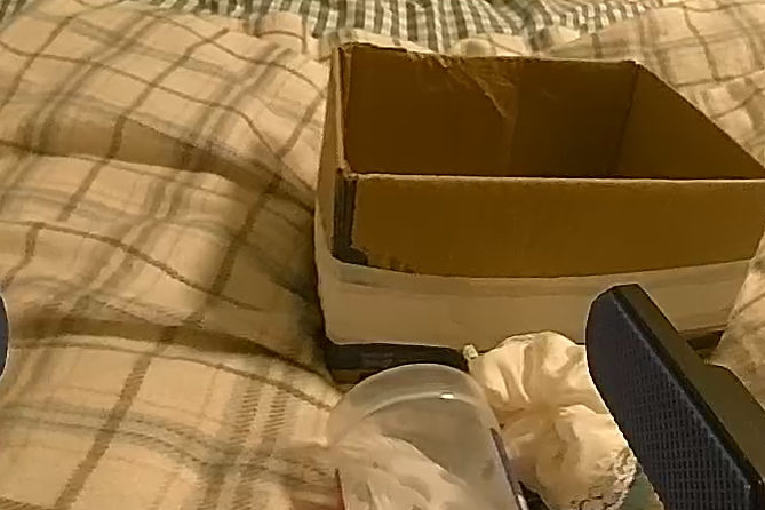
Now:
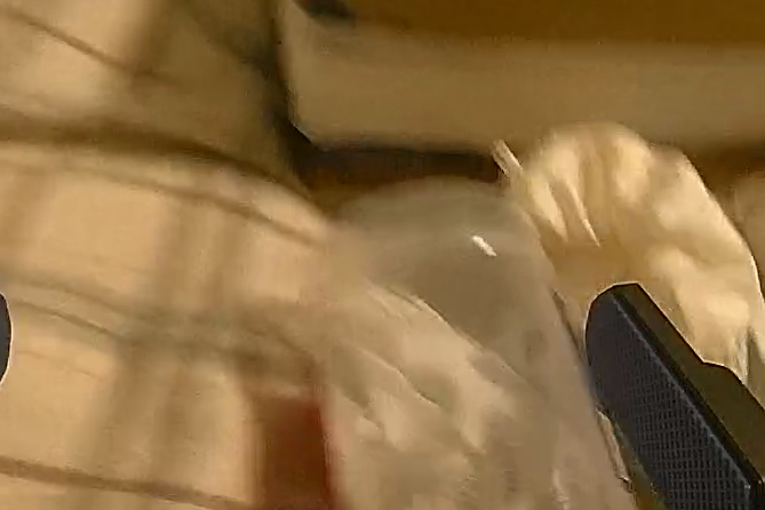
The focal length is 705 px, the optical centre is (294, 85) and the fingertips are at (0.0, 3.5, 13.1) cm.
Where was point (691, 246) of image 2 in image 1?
[592, 400]
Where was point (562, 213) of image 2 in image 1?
[505, 384]
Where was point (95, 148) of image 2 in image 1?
[182, 343]
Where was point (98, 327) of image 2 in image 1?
[191, 455]
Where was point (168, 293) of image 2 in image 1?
[238, 436]
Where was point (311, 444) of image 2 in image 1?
out of view
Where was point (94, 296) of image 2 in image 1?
[187, 435]
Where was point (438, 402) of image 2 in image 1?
[416, 497]
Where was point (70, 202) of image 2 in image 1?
[165, 376]
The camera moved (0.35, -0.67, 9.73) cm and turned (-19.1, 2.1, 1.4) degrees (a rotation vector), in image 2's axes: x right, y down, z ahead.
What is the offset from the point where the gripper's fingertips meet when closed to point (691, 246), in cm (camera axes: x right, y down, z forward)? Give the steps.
Same point in image 1: (592, 400)
Lens distortion: noticeable, but triangulation still works here
Corrected for the turn = (592, 400) rotated by (19.1, -2.1, -1.4) degrees = (543, 138)
Parallax in x = 543 - 691 = -148 px
Pixels from centre = 543 - 294 = 249 px
Depth = (focal length · move right - pixels from centre · move ahead) / parallax = (705 · 0.35 - 249 · 9.73) / (-148) = (246.75 - 2422.77) / (-148) = -2176.02 / (-148) = 14.7 cm
Right of the camera ≈ 9.6 cm
Down from the camera ≈ 3.9 cm
From the fingertips = (right, down, depth) - fingertips = (9.6, 3.9, 14.7) - (0.0, 3.5, 13.1) = (9.6, 0.4, 1.6) cm
Between the fingers? no
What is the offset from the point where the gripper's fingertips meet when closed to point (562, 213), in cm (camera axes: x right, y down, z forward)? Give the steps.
Same point in image 1: (505, 384)
Lens distortion: too large to triangulate
Depth by eye ≈ 17.1 cm
Right of the camera ≈ 6.9 cm
Down from the camera ≈ 3.3 cm
From the fingertips = (right, down, depth) - fingertips = (6.9, 3.3, 17.1) - (0.0, 3.5, 13.1) = (6.9, -0.2, 4.0) cm
Between the fingers? no
